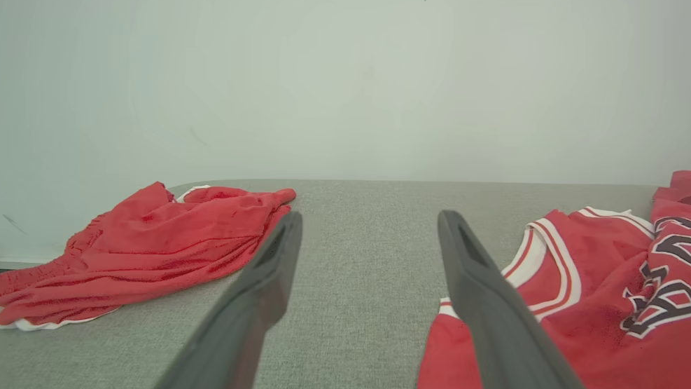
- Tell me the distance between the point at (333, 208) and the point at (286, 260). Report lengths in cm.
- 30.8 centimeters.
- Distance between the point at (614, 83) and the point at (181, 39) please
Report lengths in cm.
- 73.7 centimeters.
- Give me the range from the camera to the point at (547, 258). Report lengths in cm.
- 29.8 centimeters.
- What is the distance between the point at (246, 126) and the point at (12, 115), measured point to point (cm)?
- 43.5 centimeters.
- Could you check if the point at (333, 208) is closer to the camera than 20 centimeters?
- No.
